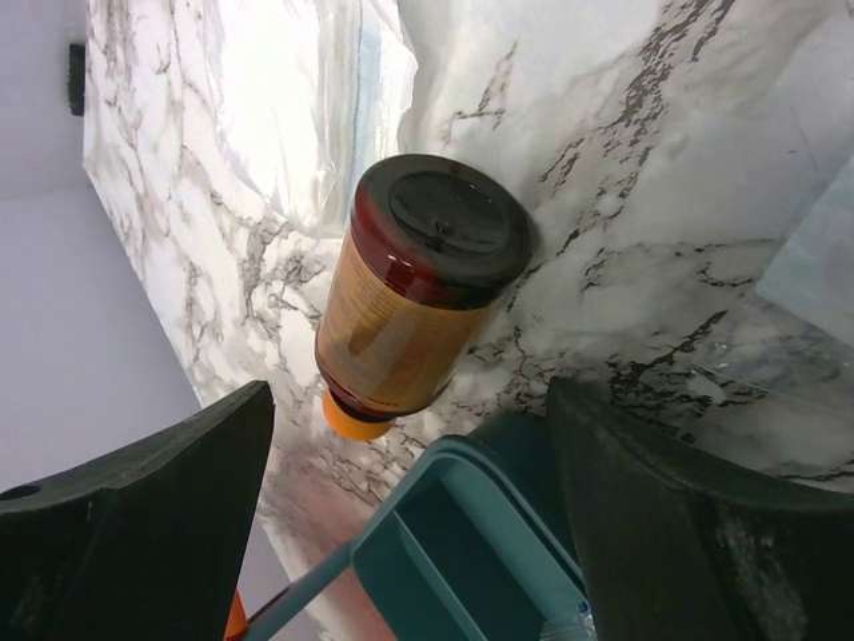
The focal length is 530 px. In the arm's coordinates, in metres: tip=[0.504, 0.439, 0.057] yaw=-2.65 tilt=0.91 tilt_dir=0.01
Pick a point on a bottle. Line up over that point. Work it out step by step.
Bottle: pixel (441, 239)
Going straight down, the gripper lands at: (409, 392)
Error right in the image ~ 0.013 m
Error up in the image ~ 0.049 m
Image right, in the arm's axes = (cos(yaw), sin(yaw)) = (cos(-2.65), sin(-2.65)) = (-0.882, -0.472)
Image up, in the arm's axes = (-sin(yaw), cos(yaw)) = (0.472, -0.882)
Move = error right * image right + error up * image up = 0.013 * (-0.882, -0.472) + 0.049 * (0.472, -0.882) = (0.012, -0.049) m
New position = tip + move = (0.504, 0.439) + (0.012, -0.049) = (0.516, 0.390) m
Length of the move = sqrt(0.012**2 + (-0.049)**2) = 0.050 m
Lined up to begin with (within 0.02 m)? 0.050 >= 0.02, so no
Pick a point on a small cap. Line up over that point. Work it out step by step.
Small cap: pixel (360, 430)
Going straight down, the gripper lands at: (409, 392)
Error right in the image ~ -0.029 m
Error up in the image ~ -0.032 m
Image right, in the arm's axes = (cos(yaw), sin(yaw)) = (cos(-2.65), sin(-2.65)) = (-0.882, -0.472)
Image up, in the arm's axes = (-sin(yaw), cos(yaw)) = (0.472, -0.882)
Move = error right * image right + error up * image up = -0.029 * (-0.882, -0.472) + (-0.032) * (0.472, -0.882) = (0.010, 0.042) m
New position = tip + move = (0.504, 0.439) + (0.010, 0.042) = (0.514, 0.481) m
Length of the move = sqrt(0.010**2 + 0.042**2) = 0.043 m
Lined up to begin with (within 0.02 m)? 0.043 >= 0.02, so no
